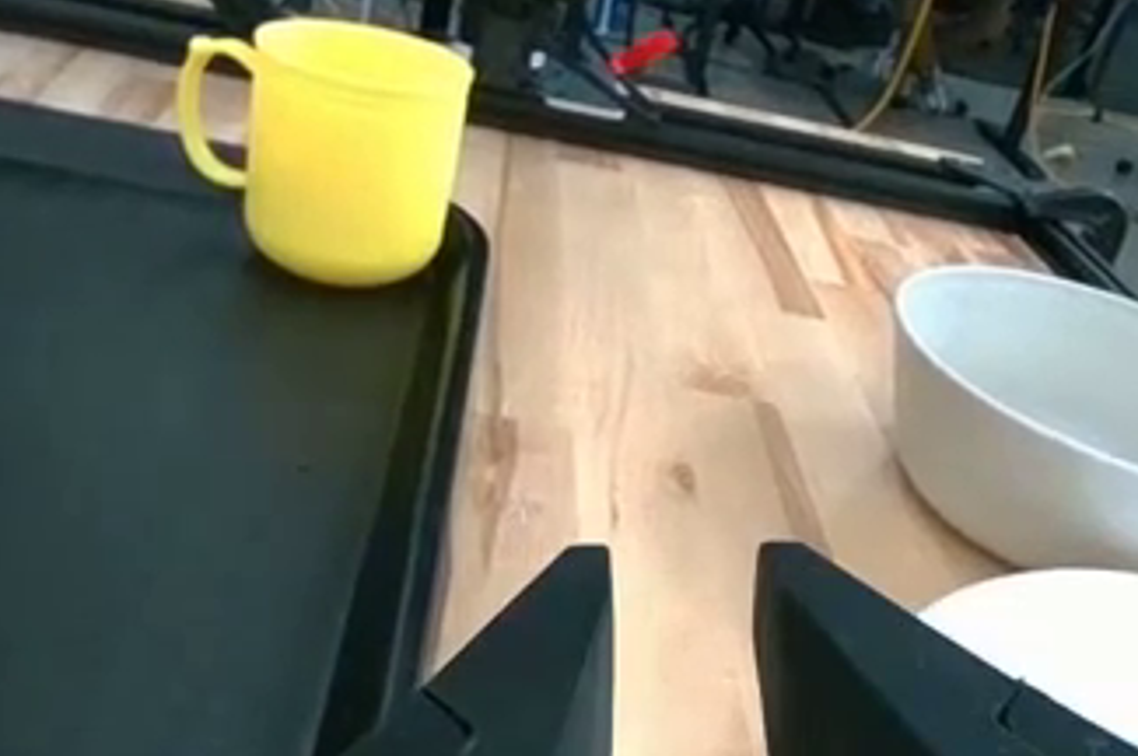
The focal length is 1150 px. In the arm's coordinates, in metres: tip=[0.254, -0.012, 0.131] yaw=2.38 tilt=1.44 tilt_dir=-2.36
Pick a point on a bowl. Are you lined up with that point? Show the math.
Bowl: at (1052, 474)
Spot straight below the gripper: below the picture
Gap right in the picture ≈ 0.152 m
Gap up in the picture ≈ 0.224 m
Picture right, in the arm's axes = (cos(yaw), sin(yaw)) = (cos(2.38), sin(2.38)) = (-0.724, 0.690)
Picture up, in the arm's axes = (-sin(yaw), cos(yaw)) = (-0.690, -0.724)
Move = gap right * picture right + gap up * picture up = 0.152 * (-0.724, 0.690) + 0.224 * (-0.690, -0.724) = (-0.265, -0.057) m
Goal = tip + move = (0.254, -0.012) + (-0.265, -0.057) = (-0.011, -0.069) m
Distance to move = sqrt((-0.265)^2 + (-0.057)^2) = 0.271 m
Lined up (within 0.02 m)? 0.271 >= 0.02, so no
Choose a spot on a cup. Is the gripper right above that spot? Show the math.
Cup: at (362, 89)
Spot straight below the gripper: below the picture
Gap right in the picture ≈ -0.092 m
Gap up in the picture ≈ 0.340 m
Picture right, in the arm's axes = (cos(yaw), sin(yaw)) = (cos(2.38), sin(2.38)) = (-0.724, 0.690)
Picture up, in the arm's axes = (-sin(yaw), cos(yaw)) = (-0.690, -0.724)
Move = gap right * picture right + gap up * picture up = -0.092 * (-0.724, 0.690) + 0.340 * (-0.690, -0.724) = (-0.168, -0.310) m
Goal = tip + move = (0.254, -0.012) + (-0.168, -0.310) = (0.086, -0.322) m
Distance to move = sqrt((-0.168)^2 + (-0.310)^2) = 0.353 m
Lined up (within 0.02 m)? 0.353 >= 0.02, so no
